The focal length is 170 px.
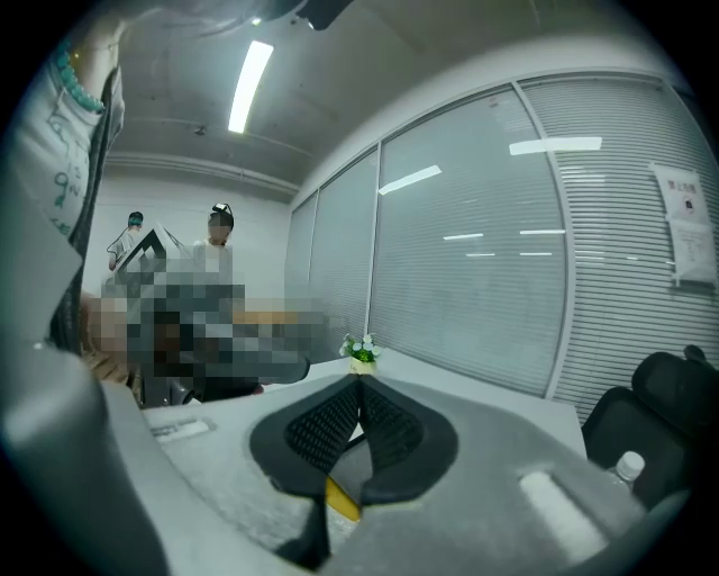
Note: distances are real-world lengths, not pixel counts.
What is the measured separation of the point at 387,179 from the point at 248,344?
1451 millimetres

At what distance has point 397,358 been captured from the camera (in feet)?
3.056

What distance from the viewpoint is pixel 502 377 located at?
58.3 cm

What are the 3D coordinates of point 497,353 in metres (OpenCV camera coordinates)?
(0.621, 0.290, 0.621)

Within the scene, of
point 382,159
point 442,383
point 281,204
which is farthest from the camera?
point 281,204

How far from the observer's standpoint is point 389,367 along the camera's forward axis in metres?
0.804

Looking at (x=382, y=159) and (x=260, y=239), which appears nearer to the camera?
(x=382, y=159)

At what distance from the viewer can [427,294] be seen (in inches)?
36.45

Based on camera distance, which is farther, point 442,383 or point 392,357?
point 392,357

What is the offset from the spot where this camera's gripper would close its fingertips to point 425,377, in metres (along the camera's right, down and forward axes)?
(0.305, 0.349, 0.595)

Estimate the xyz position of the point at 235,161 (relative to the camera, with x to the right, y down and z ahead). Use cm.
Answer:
(-233.8, -240.6, 227.9)

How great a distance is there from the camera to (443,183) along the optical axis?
2.789 feet

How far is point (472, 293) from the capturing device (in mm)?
736

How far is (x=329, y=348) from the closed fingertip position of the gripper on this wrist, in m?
1.696

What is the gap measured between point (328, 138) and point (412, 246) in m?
2.512

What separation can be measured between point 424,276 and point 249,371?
0.967 m

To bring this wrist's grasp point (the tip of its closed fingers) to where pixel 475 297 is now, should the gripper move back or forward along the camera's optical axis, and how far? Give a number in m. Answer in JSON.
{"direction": "forward", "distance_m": 0.615}

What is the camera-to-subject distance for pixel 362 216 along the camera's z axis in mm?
1402

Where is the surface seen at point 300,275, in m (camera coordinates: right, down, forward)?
(-0.871, -0.218, 2.377)

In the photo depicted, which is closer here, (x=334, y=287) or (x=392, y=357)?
(x=392, y=357)

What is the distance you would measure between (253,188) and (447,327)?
3.723 metres

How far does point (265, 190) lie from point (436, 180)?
3219 mm

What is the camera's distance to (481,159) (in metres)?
0.665

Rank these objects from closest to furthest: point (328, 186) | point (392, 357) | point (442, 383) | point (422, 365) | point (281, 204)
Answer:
1. point (442, 383)
2. point (422, 365)
3. point (392, 357)
4. point (328, 186)
5. point (281, 204)

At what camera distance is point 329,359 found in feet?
5.480

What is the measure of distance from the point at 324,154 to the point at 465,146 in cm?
221.7

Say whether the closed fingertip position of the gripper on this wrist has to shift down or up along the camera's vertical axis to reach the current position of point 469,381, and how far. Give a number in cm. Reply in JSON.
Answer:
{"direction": "down", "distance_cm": 36.7}
